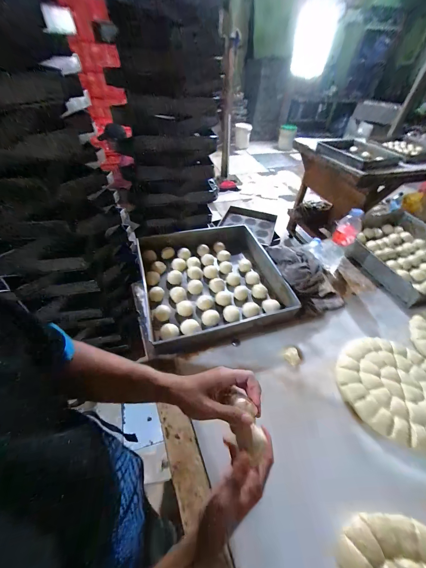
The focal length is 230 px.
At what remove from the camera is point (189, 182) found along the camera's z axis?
4.143 ft

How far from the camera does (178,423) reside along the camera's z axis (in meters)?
0.501

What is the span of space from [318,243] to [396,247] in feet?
1.312

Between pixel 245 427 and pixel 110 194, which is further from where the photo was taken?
pixel 110 194

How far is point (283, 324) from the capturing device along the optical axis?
689mm

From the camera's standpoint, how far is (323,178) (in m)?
1.802

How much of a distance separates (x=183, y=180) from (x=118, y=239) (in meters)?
0.705

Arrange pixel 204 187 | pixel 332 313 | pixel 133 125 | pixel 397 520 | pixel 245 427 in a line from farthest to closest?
pixel 204 187
pixel 133 125
pixel 332 313
pixel 397 520
pixel 245 427

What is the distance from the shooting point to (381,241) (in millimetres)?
956

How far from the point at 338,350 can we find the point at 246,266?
14.83 inches

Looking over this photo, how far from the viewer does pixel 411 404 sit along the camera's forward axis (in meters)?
0.525

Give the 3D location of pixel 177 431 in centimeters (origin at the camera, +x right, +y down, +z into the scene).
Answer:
(-7.4, 31.3, 49.1)

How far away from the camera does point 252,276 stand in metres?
0.792

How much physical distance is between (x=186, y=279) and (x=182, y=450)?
18.27 inches

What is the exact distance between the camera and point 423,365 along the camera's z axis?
60.6cm

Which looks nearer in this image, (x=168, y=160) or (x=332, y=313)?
(x=332, y=313)

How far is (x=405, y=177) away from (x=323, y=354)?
1.661 metres

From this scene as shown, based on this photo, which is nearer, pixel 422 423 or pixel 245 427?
pixel 245 427

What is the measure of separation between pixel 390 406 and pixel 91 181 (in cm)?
171.0

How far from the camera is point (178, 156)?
113.1cm

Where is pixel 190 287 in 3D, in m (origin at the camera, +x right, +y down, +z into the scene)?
(-0.070, 0.011, 0.736)

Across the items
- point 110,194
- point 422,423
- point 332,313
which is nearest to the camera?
point 422,423

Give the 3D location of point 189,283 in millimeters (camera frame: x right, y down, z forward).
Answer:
(-75, -2, 745)
